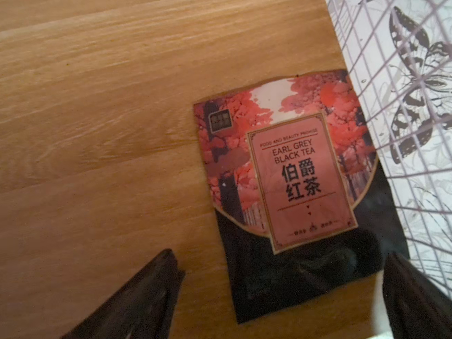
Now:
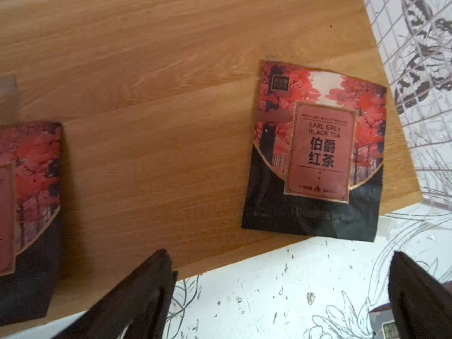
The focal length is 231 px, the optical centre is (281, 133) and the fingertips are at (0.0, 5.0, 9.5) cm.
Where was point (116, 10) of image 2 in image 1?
[29, 63]
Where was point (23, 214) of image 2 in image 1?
out of view
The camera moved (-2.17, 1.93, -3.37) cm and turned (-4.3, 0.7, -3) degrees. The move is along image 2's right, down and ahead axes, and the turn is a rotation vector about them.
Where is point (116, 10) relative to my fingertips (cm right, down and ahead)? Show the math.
Same point in image 1: (29, 63)
Lens distortion: small
Without the rotation = (29, 63) rotated by (4.3, -0.7, 3) degrees = (20, 29)
Disparity in x = 20 - 116 = -96 px
Pixels from centre = 20 - 281 = -261 px
Depth = (focal length * move right - pixels from centre * move ahead) / disparity = (231 * (-2.17) - (-261) * (-3.37)) / (-96) = (-501.27 - 879.57) / (-96) = -1380.84 / (-96) = 14.4 cm
Right of the camera ≈ -10.3 cm
Down from the camera ≈ -7.2 cm
Offset = (right, down, depth) - fingertips = (-10.3, -7.2, 14.4) - (0.0, 5.0, 9.5) = (-10.3, -12.2, 4.9) cm
Would closing now pinch that exact spot? no
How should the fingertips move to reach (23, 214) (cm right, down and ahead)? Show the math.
Same point in image 1: out of view, so can't triangulate
Depth by eye ≈ 11.1 cm
Right of the camera ≈ -12.4 cm
Down from the camera ≈ 3.7 cm
Offset = (right, down, depth) - fingertips = (-12.4, 3.7, 11.1) - (0.0, 5.0, 9.5) = (-12.4, -1.3, 1.6) cm
Would closing now pinch that exact spot? no
